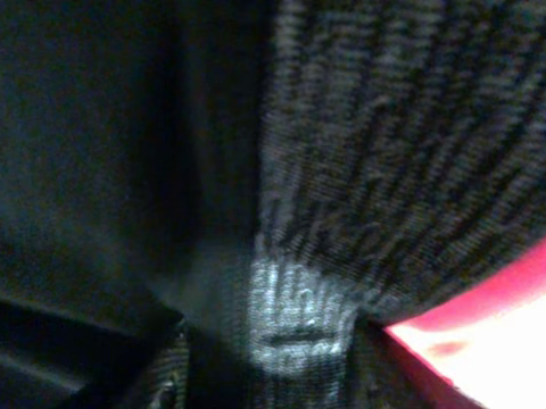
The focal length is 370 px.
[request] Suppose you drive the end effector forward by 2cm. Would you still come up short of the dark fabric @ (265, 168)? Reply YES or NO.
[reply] NO
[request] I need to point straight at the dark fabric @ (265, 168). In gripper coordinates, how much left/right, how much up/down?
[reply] left: 0.1cm and up: 4.3cm
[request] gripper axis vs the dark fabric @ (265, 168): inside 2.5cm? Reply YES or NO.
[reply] NO
